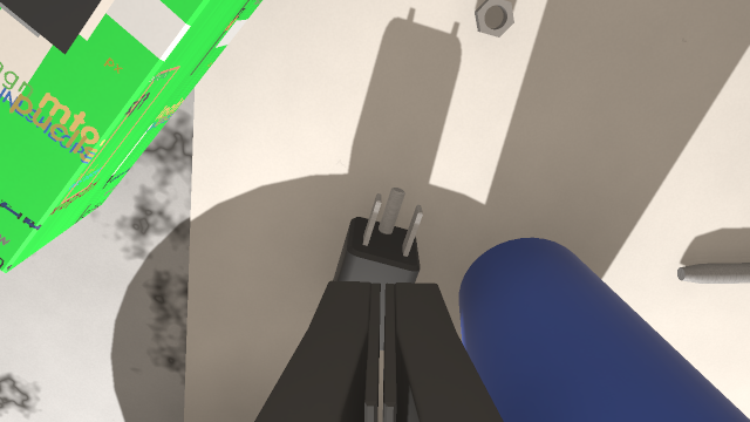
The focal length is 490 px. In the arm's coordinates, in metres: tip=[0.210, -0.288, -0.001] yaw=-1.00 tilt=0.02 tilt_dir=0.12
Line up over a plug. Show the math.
Plug: pixel (381, 250)
Going straight down, the gripper lands at: (382, 226)
Gap right in the picture ≈ 0.000 m
Gap up in the picture ≈ -0.002 m
Picture right, in the arm's axes = (cos(yaw), sin(yaw)) = (cos(-1.00), sin(-1.00)) = (0.540, -0.841)
Picture up, in the arm's axes = (-sin(yaw), cos(yaw)) = (0.841, 0.540)
Move = gap right * picture right + gap up * picture up = 0.000 * (0.540, -0.841) + (-0.002) * (0.841, 0.540) = (-0.002, -0.001) m
Goal = tip + move = (0.210, -0.288) + (-0.002, -0.001) = (0.208, -0.289) m
Distance to move = sqrt((-0.002)^2 + (-0.001)^2) = 0.002 m
Already lined up (within 0.02 m)? 0.002 < 0.02, so yes
